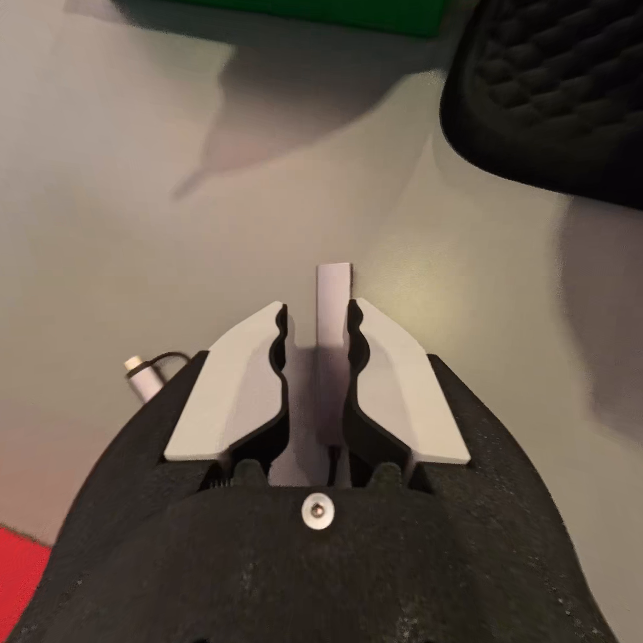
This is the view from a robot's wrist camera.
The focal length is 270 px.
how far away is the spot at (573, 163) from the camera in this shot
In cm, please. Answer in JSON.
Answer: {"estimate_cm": 13.7}
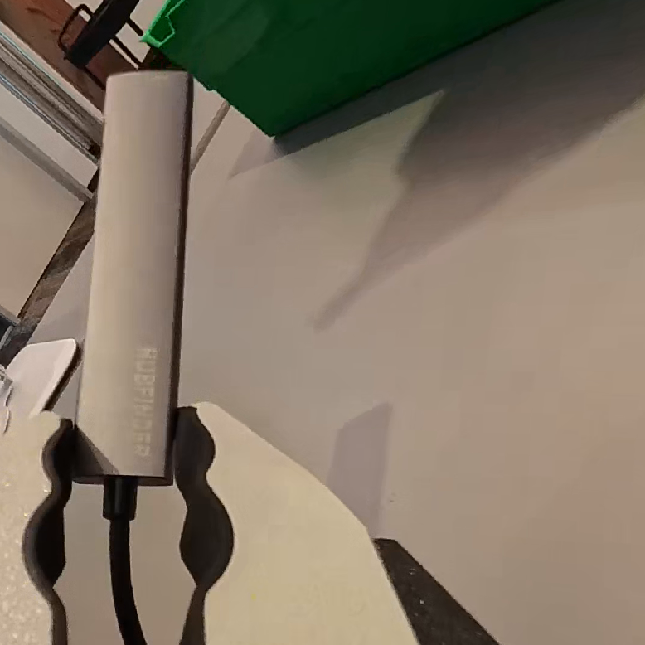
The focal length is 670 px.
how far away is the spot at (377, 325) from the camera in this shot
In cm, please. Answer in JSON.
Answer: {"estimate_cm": 28.1}
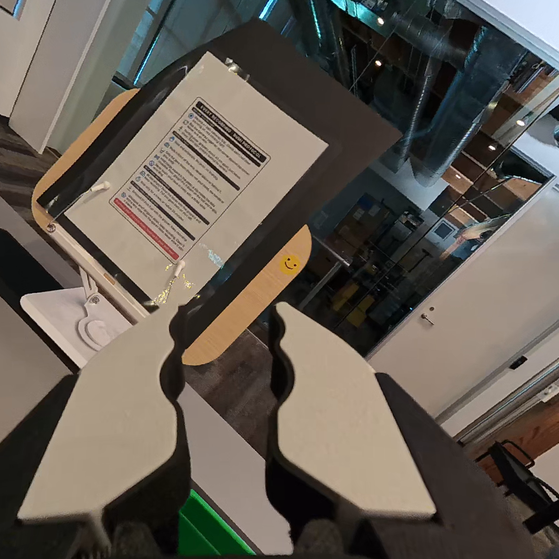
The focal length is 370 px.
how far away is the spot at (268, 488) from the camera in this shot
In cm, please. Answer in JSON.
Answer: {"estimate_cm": 7.1}
